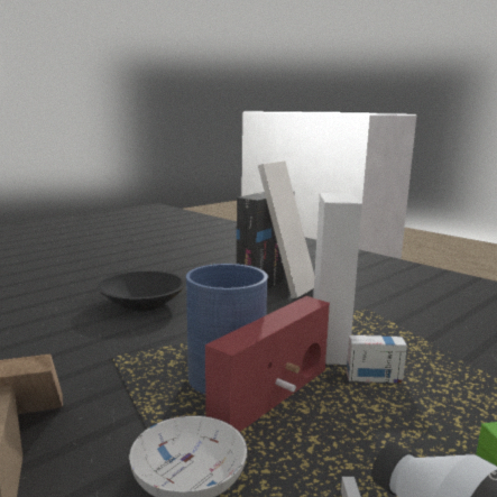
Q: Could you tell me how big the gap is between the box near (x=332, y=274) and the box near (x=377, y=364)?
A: Around 15mm.
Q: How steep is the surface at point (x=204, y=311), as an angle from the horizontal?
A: Around 90°.
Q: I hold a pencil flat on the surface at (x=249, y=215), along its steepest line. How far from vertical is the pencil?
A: Around 0°.
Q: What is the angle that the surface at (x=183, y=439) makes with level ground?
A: Around 46°.
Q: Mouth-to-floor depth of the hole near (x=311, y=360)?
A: Around 12mm.
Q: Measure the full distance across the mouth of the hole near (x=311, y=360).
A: Around 35mm.
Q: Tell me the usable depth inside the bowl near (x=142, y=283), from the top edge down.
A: Around 29mm.
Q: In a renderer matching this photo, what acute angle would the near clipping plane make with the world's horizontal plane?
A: Around 75°.
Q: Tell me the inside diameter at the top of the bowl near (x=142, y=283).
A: Around 109mm.
